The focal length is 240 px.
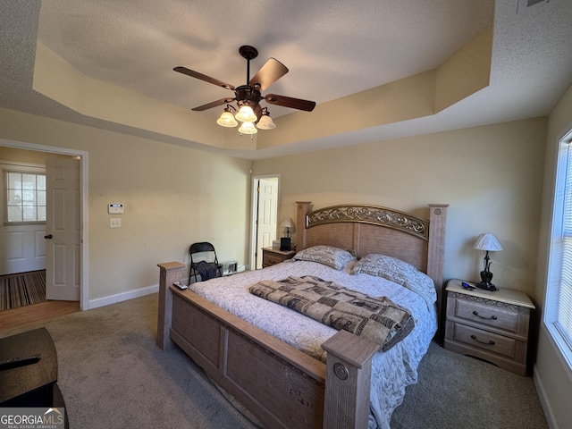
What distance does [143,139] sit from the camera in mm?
3602

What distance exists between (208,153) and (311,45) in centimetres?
288

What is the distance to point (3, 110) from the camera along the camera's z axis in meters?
2.58

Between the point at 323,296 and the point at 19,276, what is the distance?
18.8 ft

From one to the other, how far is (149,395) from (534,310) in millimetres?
3375

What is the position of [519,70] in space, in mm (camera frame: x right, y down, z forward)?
(1537, -949, 1588)

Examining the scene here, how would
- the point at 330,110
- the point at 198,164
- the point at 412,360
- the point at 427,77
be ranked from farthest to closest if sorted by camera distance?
the point at 198,164, the point at 330,110, the point at 427,77, the point at 412,360

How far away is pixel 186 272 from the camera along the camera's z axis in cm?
431

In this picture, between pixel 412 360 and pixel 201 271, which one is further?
pixel 201 271

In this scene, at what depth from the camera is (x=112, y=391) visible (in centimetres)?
187

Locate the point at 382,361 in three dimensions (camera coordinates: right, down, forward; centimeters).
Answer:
(57, 86, 142)

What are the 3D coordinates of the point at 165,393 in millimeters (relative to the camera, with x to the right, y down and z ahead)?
(-928, 1383, 1863)

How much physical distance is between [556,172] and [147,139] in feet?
15.2

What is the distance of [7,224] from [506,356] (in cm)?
754

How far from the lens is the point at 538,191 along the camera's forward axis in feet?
7.63

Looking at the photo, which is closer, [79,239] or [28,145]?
[28,145]

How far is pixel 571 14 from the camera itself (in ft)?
3.76

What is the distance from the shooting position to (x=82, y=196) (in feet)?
10.4

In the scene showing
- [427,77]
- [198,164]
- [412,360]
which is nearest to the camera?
[412,360]

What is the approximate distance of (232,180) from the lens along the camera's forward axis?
15.7ft

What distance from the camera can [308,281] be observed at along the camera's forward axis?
2451 millimetres

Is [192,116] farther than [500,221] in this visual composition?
Yes

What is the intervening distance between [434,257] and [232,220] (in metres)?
3.52
